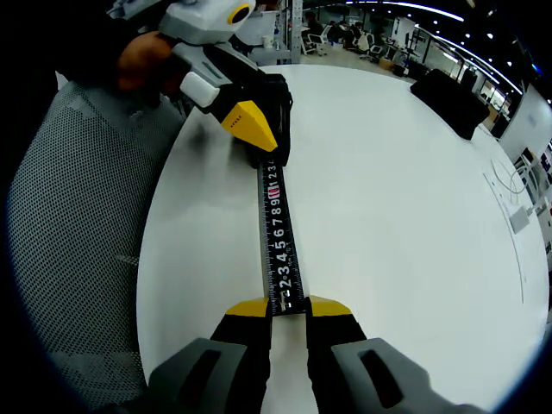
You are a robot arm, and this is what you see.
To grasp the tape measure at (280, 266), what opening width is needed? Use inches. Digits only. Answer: 0.9
